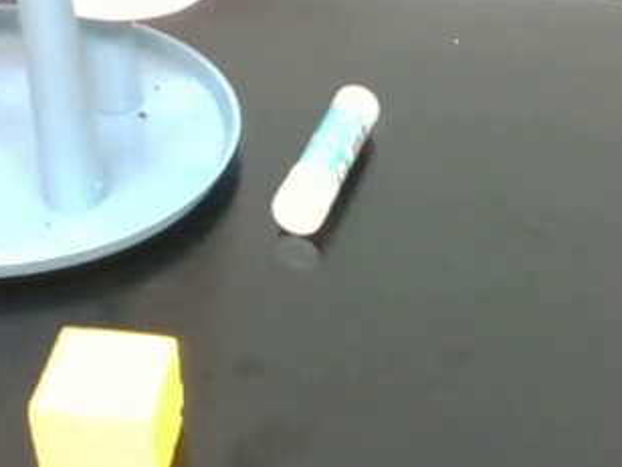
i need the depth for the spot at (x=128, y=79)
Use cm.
It's 46.0 cm away.

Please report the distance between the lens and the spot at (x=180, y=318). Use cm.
The camera is 38.3 cm from the spot at (x=180, y=318).

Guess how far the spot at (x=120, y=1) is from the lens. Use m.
Estimated at 0.438 m.

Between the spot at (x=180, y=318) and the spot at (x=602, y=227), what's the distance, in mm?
I'd say 153 mm.

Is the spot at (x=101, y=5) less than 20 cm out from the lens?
No

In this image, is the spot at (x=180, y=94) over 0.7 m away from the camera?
No

